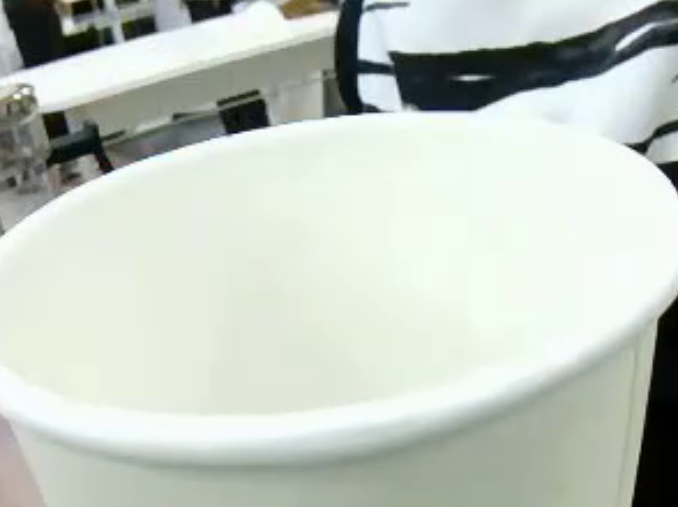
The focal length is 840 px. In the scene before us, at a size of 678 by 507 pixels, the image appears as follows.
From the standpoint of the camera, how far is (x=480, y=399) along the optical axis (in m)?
0.065

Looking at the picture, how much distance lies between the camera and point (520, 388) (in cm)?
6.6

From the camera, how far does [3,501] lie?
0.376 m

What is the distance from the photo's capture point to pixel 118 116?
1487 mm

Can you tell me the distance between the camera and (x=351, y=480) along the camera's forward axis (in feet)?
0.214
